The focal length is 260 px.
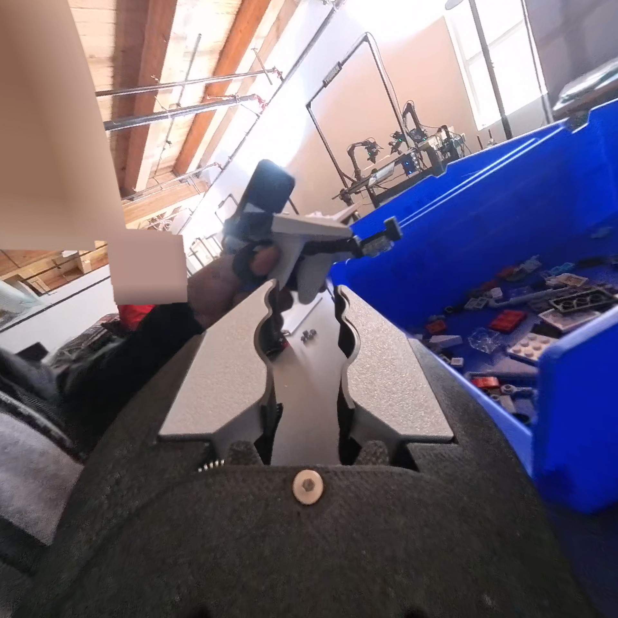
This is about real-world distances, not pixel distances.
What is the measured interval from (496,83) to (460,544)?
387.7 cm

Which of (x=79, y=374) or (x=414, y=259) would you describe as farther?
(x=79, y=374)

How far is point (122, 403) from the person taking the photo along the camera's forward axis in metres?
0.30

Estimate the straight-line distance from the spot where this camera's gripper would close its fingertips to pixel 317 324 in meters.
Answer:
0.30

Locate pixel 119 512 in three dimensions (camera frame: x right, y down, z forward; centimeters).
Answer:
(-3.6, 3.9, 4.9)

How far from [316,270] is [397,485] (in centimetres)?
18.0

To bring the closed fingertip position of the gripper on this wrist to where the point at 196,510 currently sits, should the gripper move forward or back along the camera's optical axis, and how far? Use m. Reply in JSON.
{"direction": "back", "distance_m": 0.106}

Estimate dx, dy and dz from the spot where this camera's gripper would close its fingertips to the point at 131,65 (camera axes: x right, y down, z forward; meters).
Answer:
(-2.088, -2.855, 2.899)

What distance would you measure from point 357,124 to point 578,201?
4.26 metres

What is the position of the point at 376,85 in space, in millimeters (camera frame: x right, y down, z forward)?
(859, -2847, 3302)

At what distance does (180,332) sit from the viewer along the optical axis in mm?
273

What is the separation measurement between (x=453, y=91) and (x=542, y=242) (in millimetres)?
3865

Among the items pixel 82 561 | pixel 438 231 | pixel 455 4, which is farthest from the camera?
pixel 455 4

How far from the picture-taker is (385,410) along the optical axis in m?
0.07

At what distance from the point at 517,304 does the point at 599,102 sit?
6.393ft

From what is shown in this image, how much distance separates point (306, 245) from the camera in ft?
0.73

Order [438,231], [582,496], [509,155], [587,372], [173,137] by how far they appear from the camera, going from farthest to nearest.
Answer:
1. [173,137]
2. [509,155]
3. [438,231]
4. [582,496]
5. [587,372]

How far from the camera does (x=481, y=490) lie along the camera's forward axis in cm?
5.4

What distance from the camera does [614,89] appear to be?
1168 millimetres

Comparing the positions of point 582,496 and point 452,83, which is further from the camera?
point 452,83

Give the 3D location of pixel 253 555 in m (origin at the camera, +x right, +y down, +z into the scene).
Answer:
(-0.009, 0.040, 0.042)

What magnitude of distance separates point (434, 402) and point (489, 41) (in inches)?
160.81

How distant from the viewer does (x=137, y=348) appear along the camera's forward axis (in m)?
0.29

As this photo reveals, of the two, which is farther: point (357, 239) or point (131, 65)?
point (131, 65)

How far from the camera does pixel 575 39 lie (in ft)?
6.96

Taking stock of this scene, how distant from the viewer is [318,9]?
3169 mm

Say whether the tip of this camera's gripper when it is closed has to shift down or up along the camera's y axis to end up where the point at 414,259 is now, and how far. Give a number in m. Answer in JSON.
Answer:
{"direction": "up", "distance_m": 0.036}
